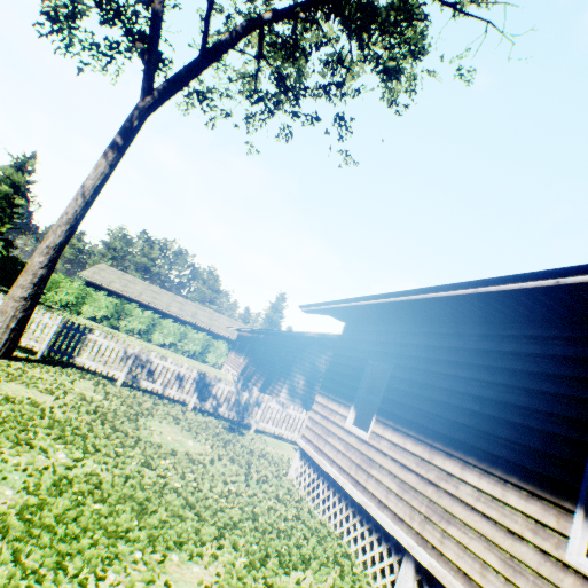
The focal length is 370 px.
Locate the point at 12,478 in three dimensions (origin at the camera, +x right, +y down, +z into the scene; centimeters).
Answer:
(-358, 238, 490)

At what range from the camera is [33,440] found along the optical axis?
6186mm

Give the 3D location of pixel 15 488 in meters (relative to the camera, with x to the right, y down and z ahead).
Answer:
(-3.39, 2.41, 4.70)

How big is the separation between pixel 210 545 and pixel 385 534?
276cm

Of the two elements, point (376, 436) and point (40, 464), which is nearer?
point (40, 464)

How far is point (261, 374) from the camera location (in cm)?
2305

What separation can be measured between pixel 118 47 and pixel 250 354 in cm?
2027

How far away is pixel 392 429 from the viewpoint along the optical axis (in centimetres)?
657

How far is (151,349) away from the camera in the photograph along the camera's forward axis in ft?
103

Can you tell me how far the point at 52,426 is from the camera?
6.95m

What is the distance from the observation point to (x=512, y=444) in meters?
4.35

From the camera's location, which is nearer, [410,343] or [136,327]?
[410,343]

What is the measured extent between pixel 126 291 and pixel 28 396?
3287 cm

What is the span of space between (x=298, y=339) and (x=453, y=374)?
45.7 feet

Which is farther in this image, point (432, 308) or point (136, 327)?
point (136, 327)

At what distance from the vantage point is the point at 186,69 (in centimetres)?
1211

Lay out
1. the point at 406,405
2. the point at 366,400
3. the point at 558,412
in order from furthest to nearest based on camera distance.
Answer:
the point at 366,400 → the point at 406,405 → the point at 558,412

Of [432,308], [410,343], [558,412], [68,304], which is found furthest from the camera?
[68,304]

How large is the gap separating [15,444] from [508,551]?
6746 millimetres

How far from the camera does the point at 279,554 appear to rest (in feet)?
17.4

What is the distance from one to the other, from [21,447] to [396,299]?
6126mm

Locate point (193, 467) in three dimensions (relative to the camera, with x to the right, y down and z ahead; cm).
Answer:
(-209, 367, 781)

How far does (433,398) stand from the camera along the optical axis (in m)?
5.95
